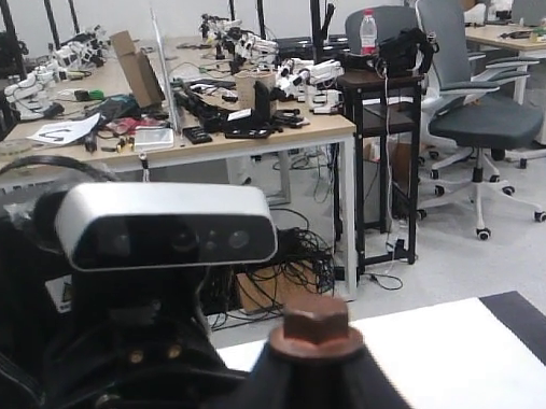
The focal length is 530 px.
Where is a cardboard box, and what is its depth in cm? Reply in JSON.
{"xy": [135, 64], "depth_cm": 199.9}
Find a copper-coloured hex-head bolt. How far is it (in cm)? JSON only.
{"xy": [315, 330], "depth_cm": 10.5}
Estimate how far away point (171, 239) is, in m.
0.189
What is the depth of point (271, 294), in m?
1.970
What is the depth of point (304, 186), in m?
3.156
